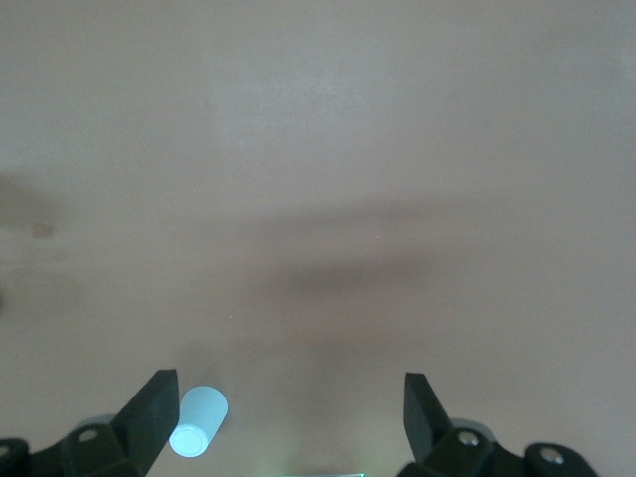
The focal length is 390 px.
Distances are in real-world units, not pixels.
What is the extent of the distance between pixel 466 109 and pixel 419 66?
0.284ft

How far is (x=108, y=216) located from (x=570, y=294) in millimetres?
702

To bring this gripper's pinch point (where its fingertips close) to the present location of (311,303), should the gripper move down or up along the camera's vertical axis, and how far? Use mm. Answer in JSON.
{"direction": "down", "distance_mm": 37}

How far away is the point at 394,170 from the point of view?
21.25 inches

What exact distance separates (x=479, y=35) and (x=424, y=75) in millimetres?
84

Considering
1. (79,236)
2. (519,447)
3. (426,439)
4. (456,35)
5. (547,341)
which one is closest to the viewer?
(426,439)

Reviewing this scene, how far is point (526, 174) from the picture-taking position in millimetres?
540

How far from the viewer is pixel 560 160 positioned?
1.755ft

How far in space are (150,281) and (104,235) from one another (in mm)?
95

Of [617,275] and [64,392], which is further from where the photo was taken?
[64,392]

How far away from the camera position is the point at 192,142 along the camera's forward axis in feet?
1.746

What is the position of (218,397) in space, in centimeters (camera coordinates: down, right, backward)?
(25.4, -16.6, -62.0)

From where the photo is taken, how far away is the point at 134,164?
0.540 meters

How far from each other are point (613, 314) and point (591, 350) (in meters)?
0.066

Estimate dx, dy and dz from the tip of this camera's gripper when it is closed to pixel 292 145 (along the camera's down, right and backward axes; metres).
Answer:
(-0.191, -0.028, -0.369)

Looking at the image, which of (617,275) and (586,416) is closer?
(617,275)

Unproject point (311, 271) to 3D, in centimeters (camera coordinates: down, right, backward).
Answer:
(4.7, -1.3, -57.6)

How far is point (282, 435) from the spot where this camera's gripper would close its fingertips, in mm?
558

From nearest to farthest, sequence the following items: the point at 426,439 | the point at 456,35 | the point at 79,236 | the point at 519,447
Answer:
the point at 426,439 → the point at 456,35 → the point at 79,236 → the point at 519,447

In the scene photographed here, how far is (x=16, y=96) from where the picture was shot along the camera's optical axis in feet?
1.698

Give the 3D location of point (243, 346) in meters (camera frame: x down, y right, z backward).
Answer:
(0.168, -0.121, -0.607)

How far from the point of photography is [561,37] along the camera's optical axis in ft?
1.631

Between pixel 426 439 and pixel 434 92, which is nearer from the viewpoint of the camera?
pixel 426 439

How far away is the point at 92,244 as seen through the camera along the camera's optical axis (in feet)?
1.864

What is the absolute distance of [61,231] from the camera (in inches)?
22.17

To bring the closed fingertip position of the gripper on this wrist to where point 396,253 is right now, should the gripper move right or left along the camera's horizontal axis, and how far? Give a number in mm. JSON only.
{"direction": "right", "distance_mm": 122}

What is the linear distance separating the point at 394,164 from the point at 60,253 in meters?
0.510
